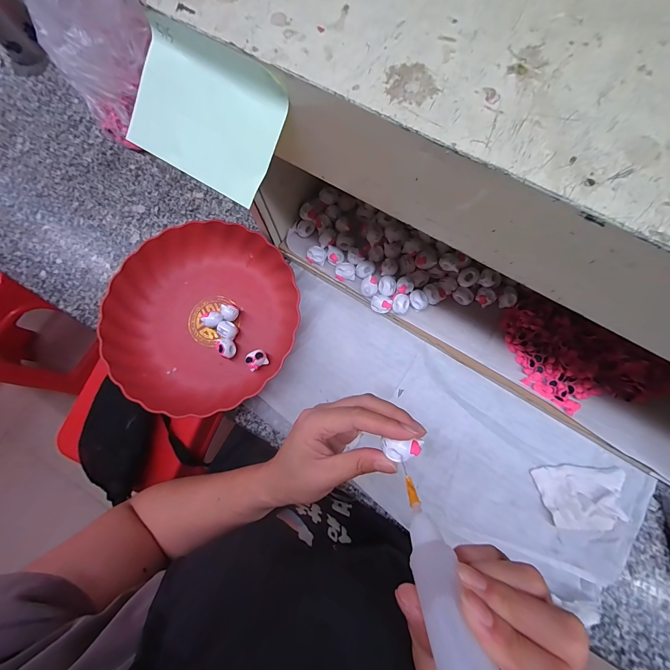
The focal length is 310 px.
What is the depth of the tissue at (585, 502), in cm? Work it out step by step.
Opposite edges: (530, 475), (625, 475)
Physical size: about 10.4 cm
Apparent size = 625 - 530 = 95 px
Depth = focal length * physical size / apparent size = 310 * 10.4 / 95 = 33.9 cm
